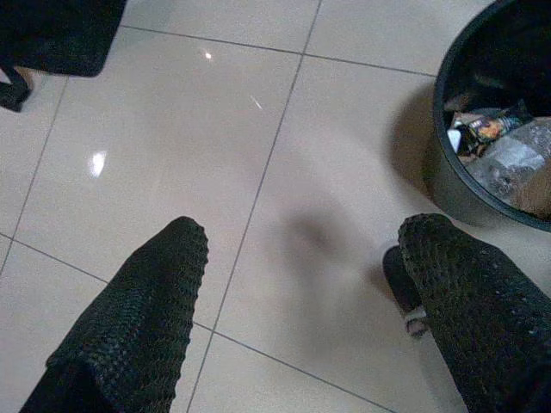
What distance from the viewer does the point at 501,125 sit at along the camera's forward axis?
51.2cm

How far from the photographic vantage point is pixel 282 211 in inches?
25.49

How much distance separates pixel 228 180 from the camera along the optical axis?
0.682 m

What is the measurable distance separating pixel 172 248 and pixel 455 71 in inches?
17.02

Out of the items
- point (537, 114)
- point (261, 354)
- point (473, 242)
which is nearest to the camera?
point (473, 242)

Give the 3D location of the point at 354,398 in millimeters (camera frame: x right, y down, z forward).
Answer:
(130, 331, 588)

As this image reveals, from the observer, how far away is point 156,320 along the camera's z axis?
6.4 centimetres

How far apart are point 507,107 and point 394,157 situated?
7.03 inches

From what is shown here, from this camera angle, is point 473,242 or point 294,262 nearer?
point 473,242

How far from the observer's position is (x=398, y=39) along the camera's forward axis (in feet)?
2.037

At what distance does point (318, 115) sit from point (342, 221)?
203 mm

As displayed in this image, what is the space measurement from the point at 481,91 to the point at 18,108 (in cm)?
100.8

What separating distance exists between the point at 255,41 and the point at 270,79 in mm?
92

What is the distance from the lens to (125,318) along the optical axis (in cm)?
6.1

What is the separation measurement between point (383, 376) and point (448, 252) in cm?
59.1

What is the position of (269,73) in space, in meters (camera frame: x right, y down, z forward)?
(-0.017, -0.261, 0.685)

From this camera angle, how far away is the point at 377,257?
598 mm

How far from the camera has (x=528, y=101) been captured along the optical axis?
0.509m

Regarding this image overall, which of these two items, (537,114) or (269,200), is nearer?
(537,114)

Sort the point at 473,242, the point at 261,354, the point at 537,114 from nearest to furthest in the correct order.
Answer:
the point at 473,242 < the point at 537,114 < the point at 261,354

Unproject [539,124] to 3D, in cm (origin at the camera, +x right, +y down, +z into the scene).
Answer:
(36.8, -11.4, 48.4)

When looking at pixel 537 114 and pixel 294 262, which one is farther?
pixel 294 262

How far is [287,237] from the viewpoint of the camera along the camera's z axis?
64.0 cm
